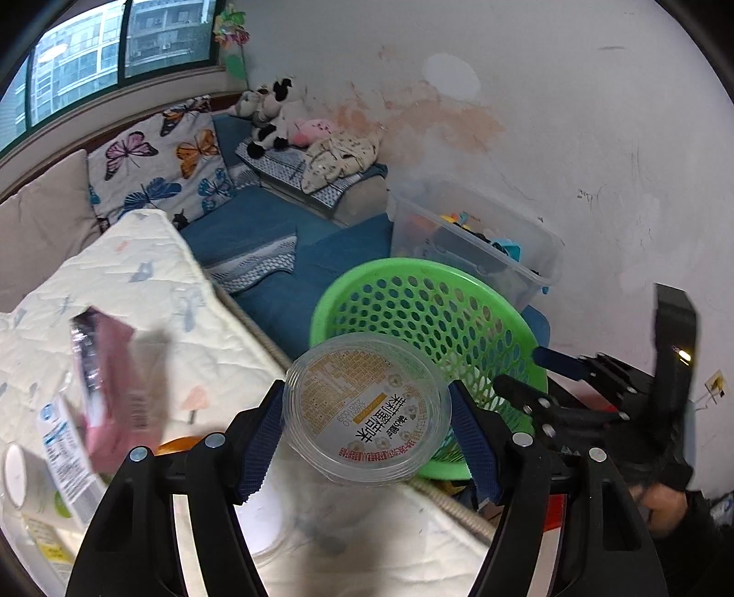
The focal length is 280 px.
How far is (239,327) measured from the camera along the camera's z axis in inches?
9.96

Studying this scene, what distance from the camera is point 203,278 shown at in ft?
0.935

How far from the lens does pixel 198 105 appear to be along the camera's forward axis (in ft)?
2.373

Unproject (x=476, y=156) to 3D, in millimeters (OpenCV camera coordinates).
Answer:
(334, -472, 718)

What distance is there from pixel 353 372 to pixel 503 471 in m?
0.073

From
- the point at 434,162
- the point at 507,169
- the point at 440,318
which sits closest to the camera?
the point at 440,318

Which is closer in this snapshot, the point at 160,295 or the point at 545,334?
the point at 160,295

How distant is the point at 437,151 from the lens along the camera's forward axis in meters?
0.791

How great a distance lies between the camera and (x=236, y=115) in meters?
0.928

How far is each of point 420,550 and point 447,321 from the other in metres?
0.314

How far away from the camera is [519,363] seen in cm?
31.3

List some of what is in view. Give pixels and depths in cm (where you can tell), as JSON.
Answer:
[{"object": "quilted bed", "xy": [152, 294], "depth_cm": 25.9}, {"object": "clear storage bin", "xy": [477, 244]}, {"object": "green basket", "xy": [427, 303], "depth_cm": 39.8}]

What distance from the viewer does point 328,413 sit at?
0.104m

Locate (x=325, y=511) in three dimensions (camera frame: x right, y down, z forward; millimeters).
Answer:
(-28, 138, 159)

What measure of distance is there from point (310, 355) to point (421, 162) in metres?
0.923

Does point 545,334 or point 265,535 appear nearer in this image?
point 265,535

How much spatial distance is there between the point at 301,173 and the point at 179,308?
81.1 cm

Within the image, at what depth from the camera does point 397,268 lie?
35.5 centimetres
